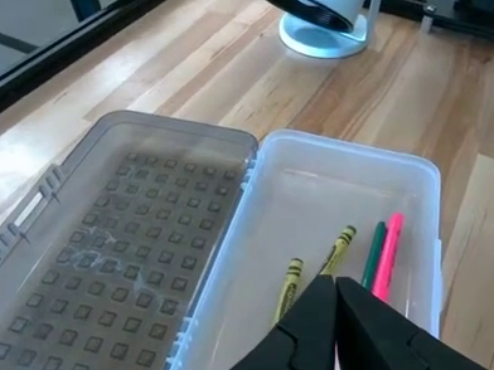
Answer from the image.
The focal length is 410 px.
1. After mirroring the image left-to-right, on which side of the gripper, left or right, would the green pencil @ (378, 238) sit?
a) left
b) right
a)
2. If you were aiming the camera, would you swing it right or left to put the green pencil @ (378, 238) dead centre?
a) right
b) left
a)
